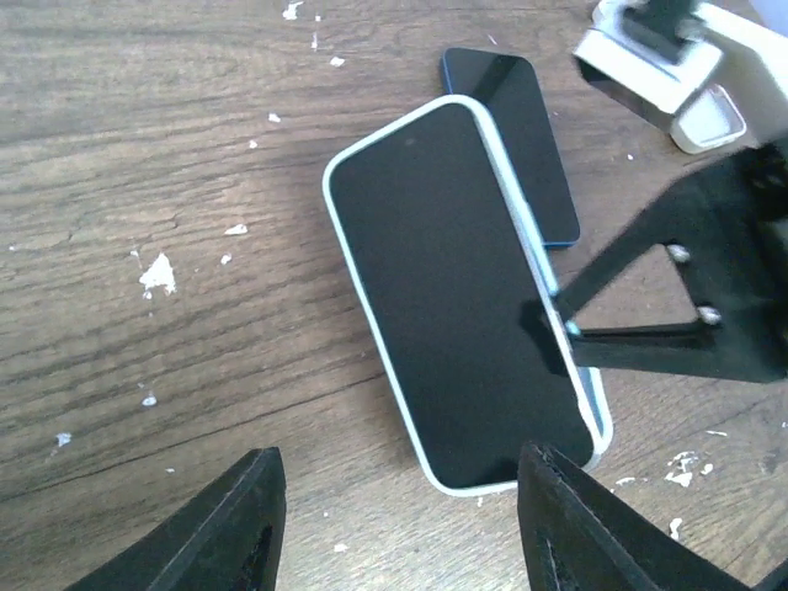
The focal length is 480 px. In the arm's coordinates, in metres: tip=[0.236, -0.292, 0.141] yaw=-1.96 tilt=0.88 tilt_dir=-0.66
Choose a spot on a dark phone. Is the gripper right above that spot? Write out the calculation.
Dark phone: pixel (501, 80)
Where the gripper would land: (309, 493)
Error right in the picture ≈ 0.111 m
Error up in the picture ≈ 0.262 m
Picture right, in the arm's axes = (cos(yaw), sin(yaw)) = (cos(-1.96), sin(-1.96)) = (-0.379, -0.925)
Picture up, in the arm's axes = (-sin(yaw), cos(yaw)) = (0.925, -0.379)
Move = error right · picture right + error up · picture up = 0.111 · (-0.379, -0.925) + 0.262 · (0.925, -0.379) = (0.200, -0.202) m
Target = tip + move = (0.236, -0.292) + (0.200, -0.202) = (0.436, -0.494) m
Length of the move = √(0.200² + (-0.202)²) = 0.284 m
Lined up (within 0.02 m)? 0.284 ≥ 0.02, so no
